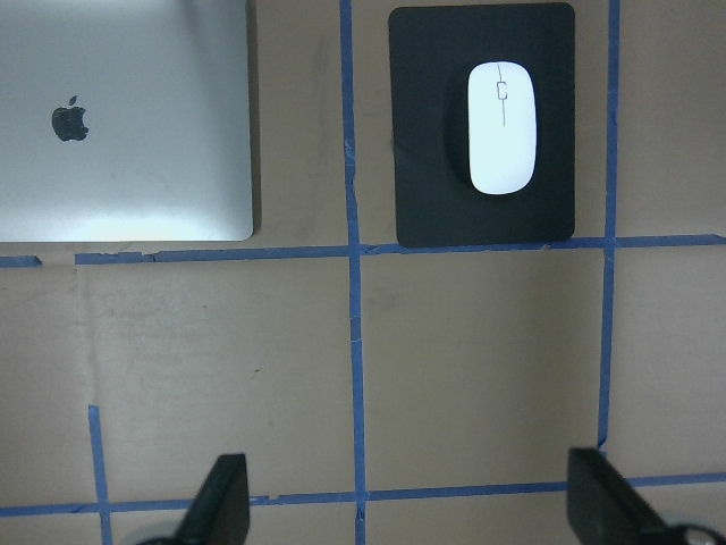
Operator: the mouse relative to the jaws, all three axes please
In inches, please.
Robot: 4.0 inches right; 7.0 inches up; 12.2 inches forward.
